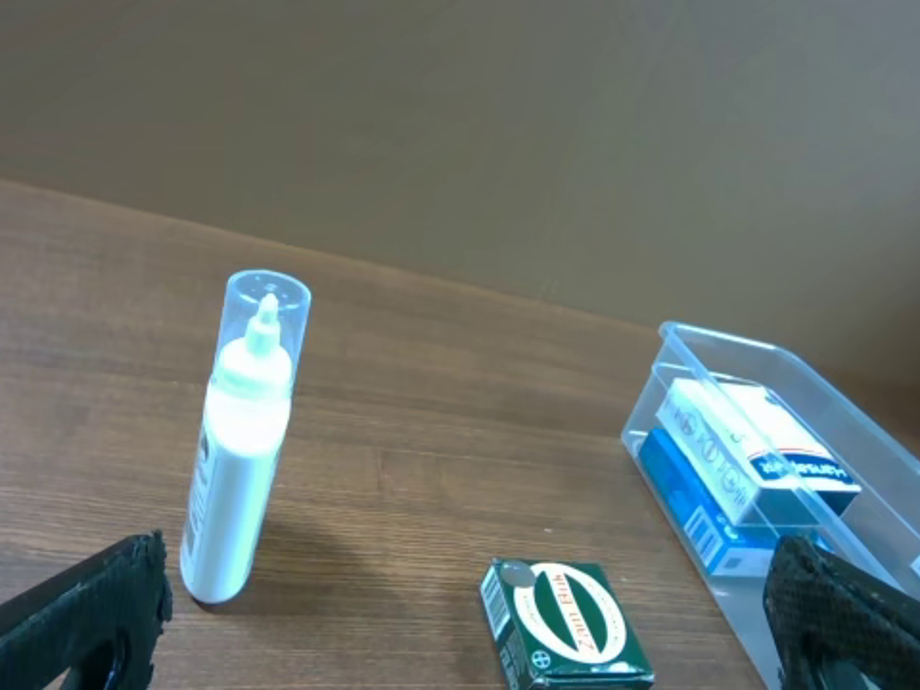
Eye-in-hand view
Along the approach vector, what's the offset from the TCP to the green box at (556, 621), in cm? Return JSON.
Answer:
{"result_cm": 12.7}
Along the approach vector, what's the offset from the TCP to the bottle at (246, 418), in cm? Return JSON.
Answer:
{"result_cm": 11.4}
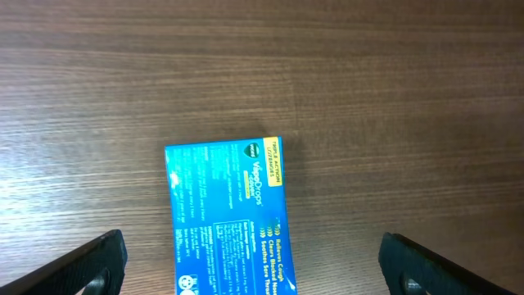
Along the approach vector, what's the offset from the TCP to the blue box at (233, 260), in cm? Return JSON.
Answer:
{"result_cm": 6.0}
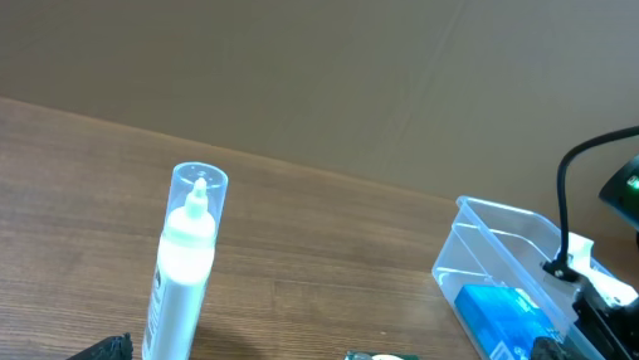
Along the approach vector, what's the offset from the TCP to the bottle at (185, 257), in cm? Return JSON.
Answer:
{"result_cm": 11.5}
